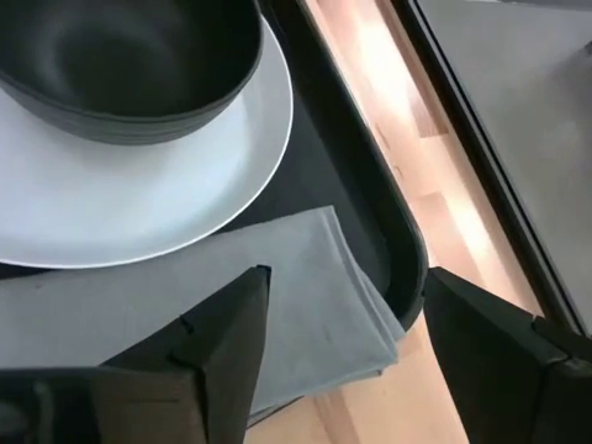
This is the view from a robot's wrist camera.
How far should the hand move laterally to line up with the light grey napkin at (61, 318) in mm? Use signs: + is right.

-140

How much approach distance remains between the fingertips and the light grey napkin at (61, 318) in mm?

75

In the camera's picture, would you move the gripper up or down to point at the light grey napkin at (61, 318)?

down

